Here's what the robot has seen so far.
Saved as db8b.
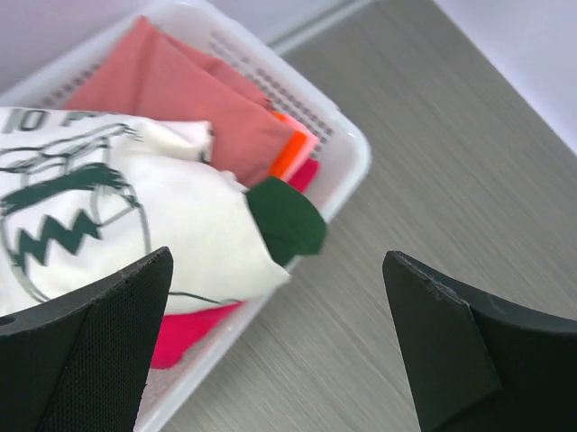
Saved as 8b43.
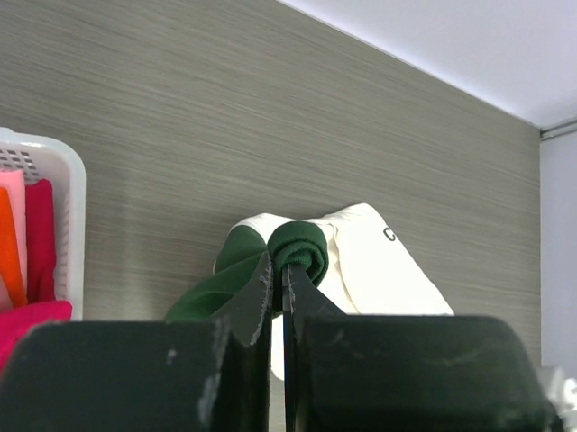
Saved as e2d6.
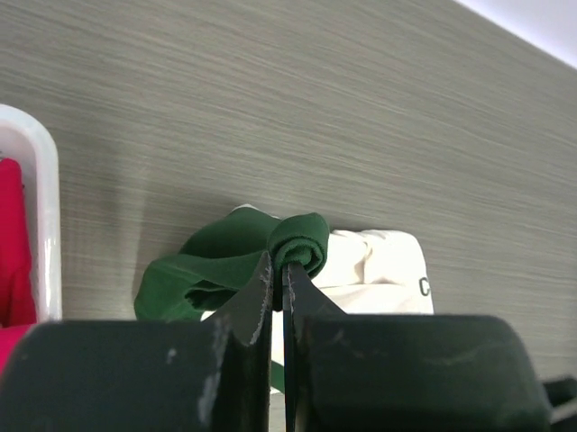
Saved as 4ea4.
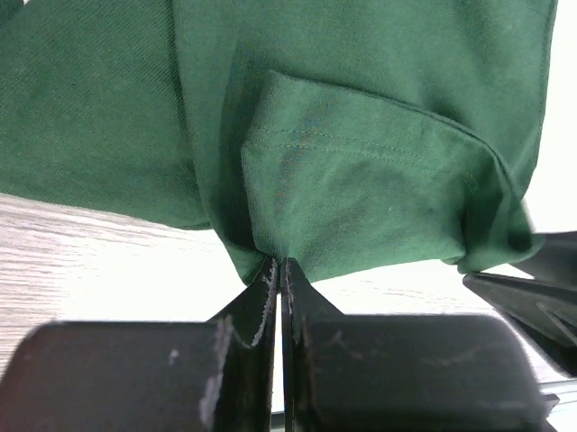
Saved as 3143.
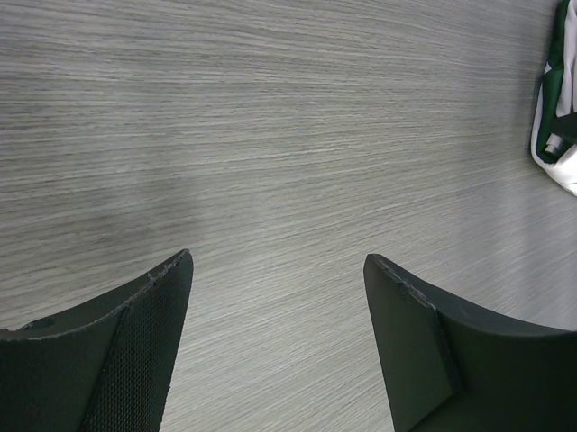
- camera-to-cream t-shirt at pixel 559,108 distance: 17 in.
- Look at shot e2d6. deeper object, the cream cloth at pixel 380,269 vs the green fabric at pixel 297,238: The cream cloth.
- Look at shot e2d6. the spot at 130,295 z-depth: 15 in.
